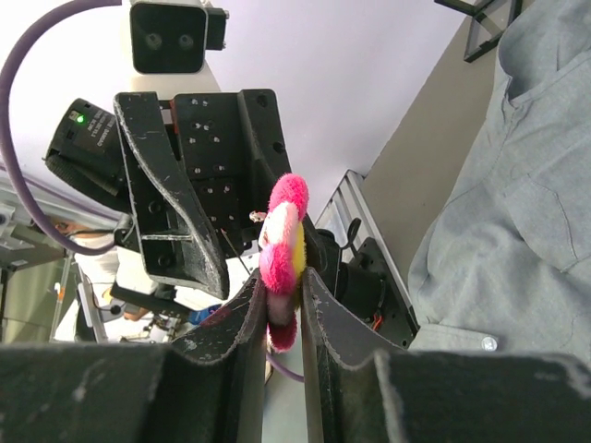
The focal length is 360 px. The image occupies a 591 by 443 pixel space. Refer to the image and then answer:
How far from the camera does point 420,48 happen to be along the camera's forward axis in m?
0.590

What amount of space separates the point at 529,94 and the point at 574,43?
47mm

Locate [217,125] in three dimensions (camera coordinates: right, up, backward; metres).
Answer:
(-0.047, 0.060, -0.216)

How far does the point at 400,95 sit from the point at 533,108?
13.34 inches

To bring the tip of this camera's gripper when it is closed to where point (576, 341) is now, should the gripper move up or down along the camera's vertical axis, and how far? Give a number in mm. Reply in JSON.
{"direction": "down", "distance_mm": 58}

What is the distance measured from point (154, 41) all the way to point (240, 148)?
0.075 metres

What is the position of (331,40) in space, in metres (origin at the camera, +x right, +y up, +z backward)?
(0.059, 0.297, -0.578)

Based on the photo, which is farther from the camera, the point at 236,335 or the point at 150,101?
the point at 150,101

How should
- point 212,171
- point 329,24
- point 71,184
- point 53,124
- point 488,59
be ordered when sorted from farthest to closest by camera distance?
1. point 53,124
2. point 329,24
3. point 488,59
4. point 71,184
5. point 212,171

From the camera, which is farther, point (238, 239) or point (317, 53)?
point (317, 53)

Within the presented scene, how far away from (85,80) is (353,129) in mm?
460

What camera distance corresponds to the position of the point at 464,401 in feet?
0.101

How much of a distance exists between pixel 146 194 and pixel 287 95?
0.480 metres

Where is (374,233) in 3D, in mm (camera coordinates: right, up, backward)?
(119, -14, -547)

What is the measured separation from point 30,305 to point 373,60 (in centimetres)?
446.9

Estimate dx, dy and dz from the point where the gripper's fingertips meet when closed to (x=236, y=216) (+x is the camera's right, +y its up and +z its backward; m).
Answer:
(-0.033, 0.025, -0.076)

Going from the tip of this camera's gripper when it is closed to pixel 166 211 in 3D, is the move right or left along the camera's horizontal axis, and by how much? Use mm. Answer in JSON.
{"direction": "left", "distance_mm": 68}

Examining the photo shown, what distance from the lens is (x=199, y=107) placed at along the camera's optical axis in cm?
21.1

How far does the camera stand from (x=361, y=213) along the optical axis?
0.607 meters

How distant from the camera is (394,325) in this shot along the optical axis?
421mm

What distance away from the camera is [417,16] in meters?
0.563

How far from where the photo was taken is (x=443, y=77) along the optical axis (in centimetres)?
50.8

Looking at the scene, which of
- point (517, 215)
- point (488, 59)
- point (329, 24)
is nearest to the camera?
point (517, 215)

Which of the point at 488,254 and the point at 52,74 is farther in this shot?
the point at 52,74

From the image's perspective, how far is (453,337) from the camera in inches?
12.52

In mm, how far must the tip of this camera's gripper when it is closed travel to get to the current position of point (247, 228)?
87

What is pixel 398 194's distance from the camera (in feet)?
1.721
